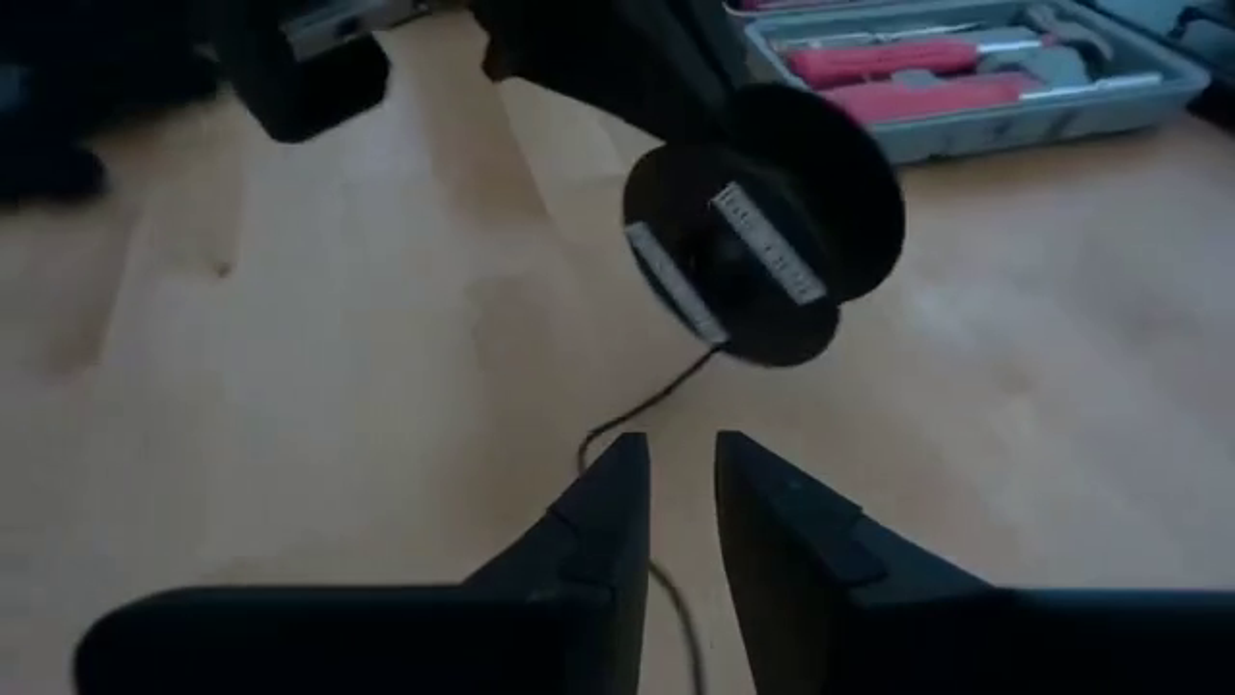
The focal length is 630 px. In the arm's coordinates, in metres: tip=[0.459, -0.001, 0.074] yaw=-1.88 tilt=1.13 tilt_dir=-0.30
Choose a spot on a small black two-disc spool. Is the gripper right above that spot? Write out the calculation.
Small black two-disc spool: at (765, 211)
Where the gripper would land: (670, 616)
Gap right in the picture ≈ 0.023 m
Gap up in the picture ≈ 0.060 m
Picture right, in the arm's axes = (cos(yaw), sin(yaw)) = (cos(-1.88), sin(-1.88)) = (-0.304, -0.953)
Picture up, in the arm's axes = (-sin(yaw), cos(yaw)) = (0.953, -0.304)
Move = gap right · picture right + gap up · picture up = 0.023 · (-0.304, -0.953) + 0.060 · (0.953, -0.304) = (0.050, -0.040) m
Target = tip + move = (0.459, -0.001) + (0.050, -0.040) = (0.509, -0.041) m
Length of the move = √(0.050² + (-0.040)²) = 0.064 m
Lined up (within 0.02 m)? 0.064 ≥ 0.02, so no
